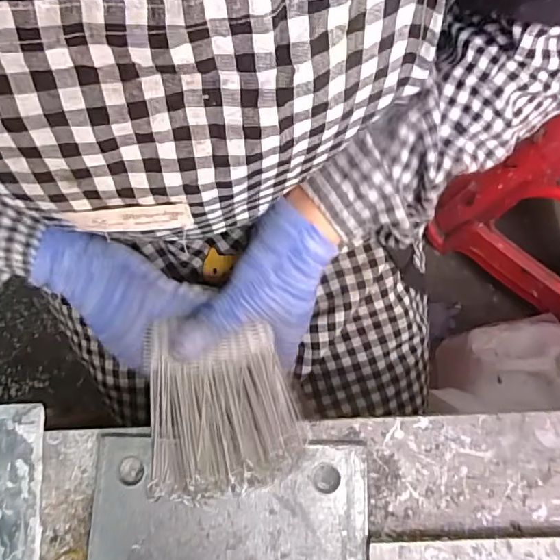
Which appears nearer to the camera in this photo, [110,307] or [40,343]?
[110,307]

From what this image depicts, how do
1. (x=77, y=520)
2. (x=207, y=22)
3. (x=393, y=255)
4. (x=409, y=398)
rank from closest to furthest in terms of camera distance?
(x=207, y=22) < (x=77, y=520) < (x=393, y=255) < (x=409, y=398)

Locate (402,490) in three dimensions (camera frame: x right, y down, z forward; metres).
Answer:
(0.088, 0.150, 0.360)

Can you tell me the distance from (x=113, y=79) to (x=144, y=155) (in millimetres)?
37

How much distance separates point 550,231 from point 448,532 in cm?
98.1

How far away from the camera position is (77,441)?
0.374 m

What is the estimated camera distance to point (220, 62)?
192mm

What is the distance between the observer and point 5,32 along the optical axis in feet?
0.570

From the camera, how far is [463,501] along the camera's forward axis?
0.357 metres

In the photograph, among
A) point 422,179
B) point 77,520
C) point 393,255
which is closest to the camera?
point 422,179

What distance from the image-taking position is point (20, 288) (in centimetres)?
113.5

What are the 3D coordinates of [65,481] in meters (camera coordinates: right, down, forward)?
(-0.157, 0.147, 0.368)

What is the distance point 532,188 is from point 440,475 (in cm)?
60.3

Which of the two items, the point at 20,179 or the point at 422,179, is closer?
the point at 20,179

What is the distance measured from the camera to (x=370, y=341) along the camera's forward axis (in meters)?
0.486

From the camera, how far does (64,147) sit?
209 millimetres

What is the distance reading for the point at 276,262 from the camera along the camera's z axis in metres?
0.328

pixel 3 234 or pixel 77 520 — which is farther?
pixel 77 520

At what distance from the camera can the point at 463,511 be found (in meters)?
0.355

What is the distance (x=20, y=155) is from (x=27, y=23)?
0.055m

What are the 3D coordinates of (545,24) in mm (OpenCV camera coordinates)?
(143, -138, 267)

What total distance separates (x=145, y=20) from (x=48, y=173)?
0.083 m

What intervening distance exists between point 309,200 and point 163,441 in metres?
0.183
